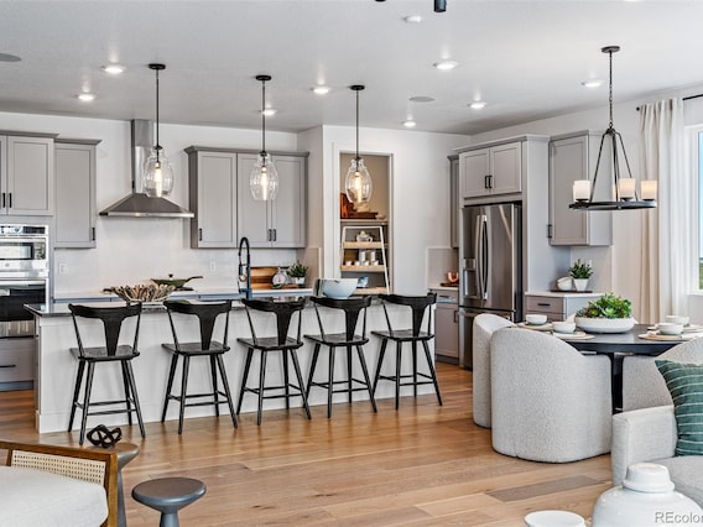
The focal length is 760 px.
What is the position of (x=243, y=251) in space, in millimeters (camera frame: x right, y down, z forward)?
(-1213, -132, 8503)

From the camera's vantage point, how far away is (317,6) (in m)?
4.36

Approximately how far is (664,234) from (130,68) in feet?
15.3

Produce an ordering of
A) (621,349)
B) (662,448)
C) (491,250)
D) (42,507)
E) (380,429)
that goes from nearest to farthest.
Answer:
1. (42,507)
2. (662,448)
3. (621,349)
4. (380,429)
5. (491,250)

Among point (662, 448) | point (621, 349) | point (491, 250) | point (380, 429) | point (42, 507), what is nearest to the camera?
point (42, 507)

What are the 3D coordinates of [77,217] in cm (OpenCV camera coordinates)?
(-274, -46, 755)

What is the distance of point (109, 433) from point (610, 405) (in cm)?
299

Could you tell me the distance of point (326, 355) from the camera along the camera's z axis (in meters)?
6.24

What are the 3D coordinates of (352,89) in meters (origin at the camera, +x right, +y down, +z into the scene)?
(0.01, -1.51, 6.59)

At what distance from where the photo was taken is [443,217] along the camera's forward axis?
9.12 metres

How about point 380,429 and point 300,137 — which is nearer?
point 380,429

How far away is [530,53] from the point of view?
5.45 meters

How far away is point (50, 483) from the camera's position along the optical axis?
2.54m

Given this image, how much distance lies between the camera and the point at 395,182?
879cm

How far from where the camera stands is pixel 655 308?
22.1 feet

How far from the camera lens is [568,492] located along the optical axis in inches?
151

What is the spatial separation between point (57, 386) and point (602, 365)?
3608 mm

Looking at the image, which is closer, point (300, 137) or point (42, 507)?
point (42, 507)

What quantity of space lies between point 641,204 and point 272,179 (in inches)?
106

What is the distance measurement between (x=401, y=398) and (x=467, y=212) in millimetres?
2617

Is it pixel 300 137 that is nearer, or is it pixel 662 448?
pixel 662 448

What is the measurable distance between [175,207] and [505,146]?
3.46m

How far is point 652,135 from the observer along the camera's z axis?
6.79m
